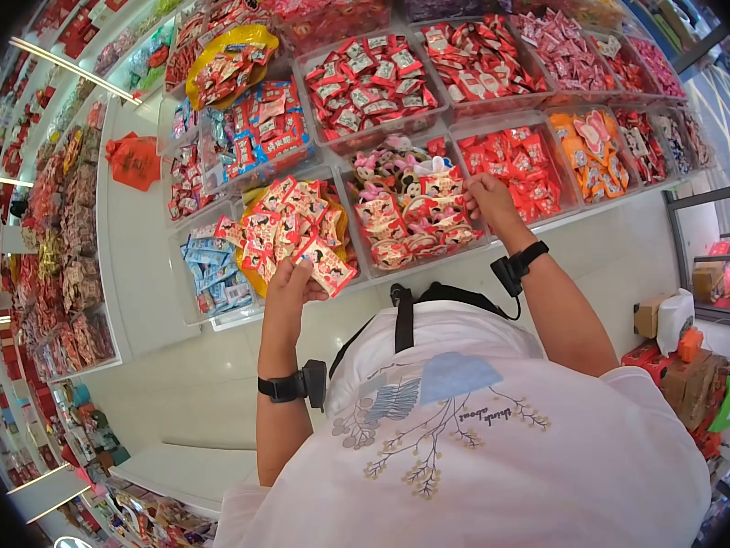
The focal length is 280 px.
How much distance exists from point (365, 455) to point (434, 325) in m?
0.230

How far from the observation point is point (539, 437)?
0.133m

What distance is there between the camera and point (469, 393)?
19.7 centimetres

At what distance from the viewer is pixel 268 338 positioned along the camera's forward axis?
1.196 feet

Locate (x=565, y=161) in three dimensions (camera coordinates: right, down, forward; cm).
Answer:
(44.3, -24.9, 47.0)

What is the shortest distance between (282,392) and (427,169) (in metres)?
0.478

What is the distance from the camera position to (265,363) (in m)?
0.359

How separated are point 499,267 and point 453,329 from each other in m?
0.154

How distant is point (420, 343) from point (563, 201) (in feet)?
1.708

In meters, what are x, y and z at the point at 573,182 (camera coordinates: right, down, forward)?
(0.457, -0.201, 0.468)

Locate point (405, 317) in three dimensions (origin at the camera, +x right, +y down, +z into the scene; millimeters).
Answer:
(59, 63, 403)

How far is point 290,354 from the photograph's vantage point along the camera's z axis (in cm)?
38.2

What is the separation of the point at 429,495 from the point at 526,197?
2.092ft

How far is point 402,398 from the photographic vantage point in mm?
225

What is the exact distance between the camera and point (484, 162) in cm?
55.2

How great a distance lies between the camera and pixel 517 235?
385 millimetres

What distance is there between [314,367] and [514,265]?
33.9 cm

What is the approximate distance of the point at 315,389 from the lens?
14.96 inches
